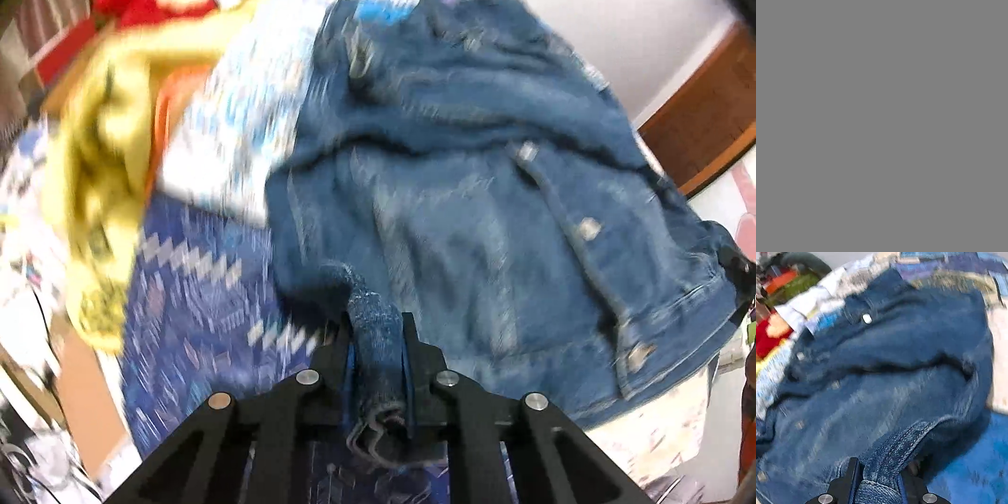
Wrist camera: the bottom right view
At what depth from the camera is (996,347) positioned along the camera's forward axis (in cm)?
24.9

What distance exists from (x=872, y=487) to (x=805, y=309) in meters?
0.796

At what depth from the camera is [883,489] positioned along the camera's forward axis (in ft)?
0.279

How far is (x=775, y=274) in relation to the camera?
51.36 inches

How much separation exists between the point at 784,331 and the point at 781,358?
260 mm

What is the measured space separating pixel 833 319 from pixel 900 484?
0.533 meters

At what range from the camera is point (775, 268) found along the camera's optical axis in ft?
4.241

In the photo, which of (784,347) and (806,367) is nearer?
(806,367)

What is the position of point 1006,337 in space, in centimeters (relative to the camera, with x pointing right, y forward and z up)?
(19.5, 25.1, 7.4)

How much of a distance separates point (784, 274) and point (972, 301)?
1675mm

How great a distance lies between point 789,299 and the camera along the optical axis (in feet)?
4.870

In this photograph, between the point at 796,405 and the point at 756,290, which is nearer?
the point at 796,405

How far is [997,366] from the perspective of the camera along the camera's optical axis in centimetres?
22.7

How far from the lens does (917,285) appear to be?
414mm

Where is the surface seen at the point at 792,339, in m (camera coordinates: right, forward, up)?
(-0.278, 0.548, 0.130)

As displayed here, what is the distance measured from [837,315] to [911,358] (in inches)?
14.41

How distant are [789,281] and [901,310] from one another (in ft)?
5.044

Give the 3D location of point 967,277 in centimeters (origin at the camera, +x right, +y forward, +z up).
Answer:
(21.0, 39.4, 26.2)

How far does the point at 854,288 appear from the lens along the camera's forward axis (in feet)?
2.202

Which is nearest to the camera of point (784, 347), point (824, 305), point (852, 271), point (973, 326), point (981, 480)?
point (981, 480)

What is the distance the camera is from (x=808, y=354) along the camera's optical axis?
0.446 metres

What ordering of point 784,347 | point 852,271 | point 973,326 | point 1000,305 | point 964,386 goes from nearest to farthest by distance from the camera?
point 964,386 < point 973,326 < point 1000,305 < point 784,347 < point 852,271

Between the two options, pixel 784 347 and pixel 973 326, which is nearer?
pixel 973 326
